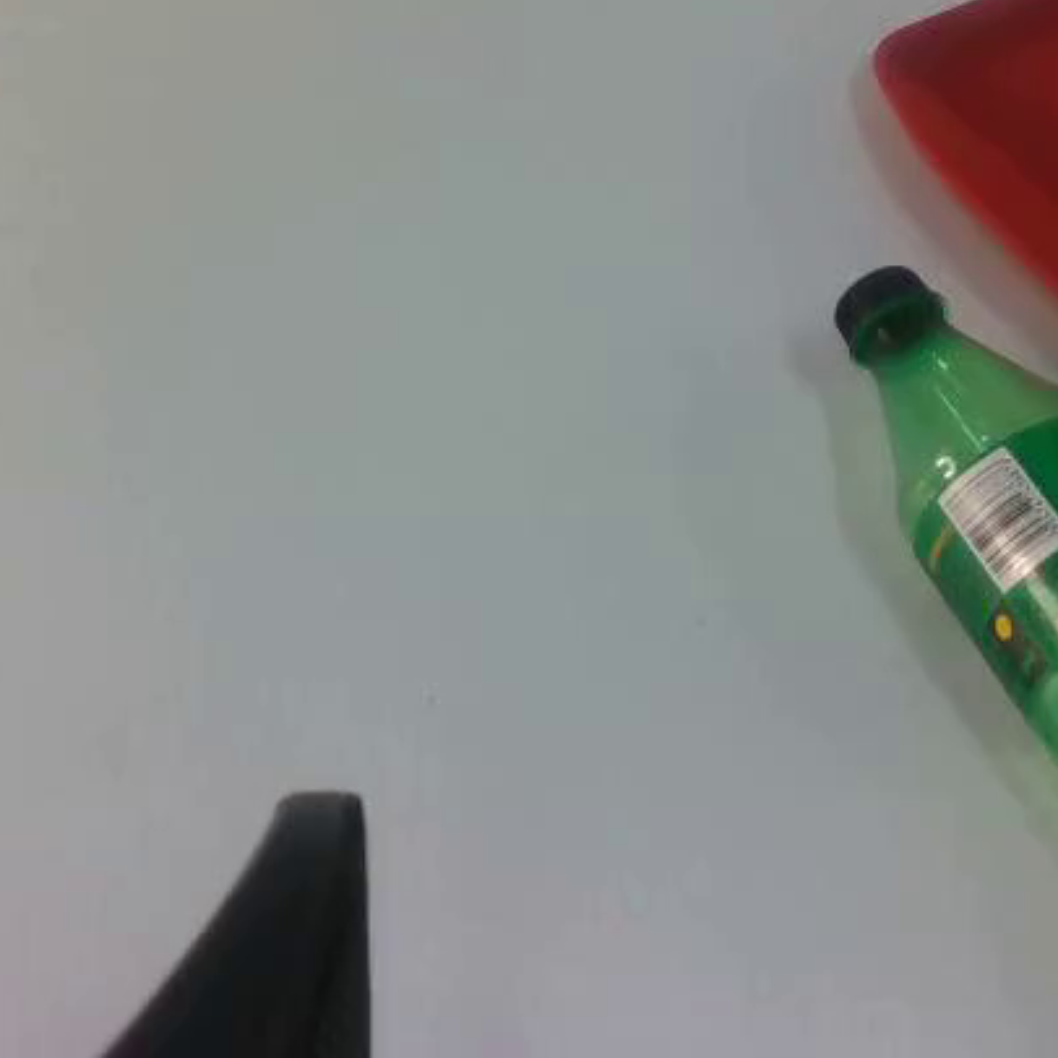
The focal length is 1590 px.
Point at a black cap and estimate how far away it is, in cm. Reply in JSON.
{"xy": [887, 287], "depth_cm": 48.9}
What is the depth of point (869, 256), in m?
0.555
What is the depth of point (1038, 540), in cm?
41.3
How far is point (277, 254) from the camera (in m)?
0.580
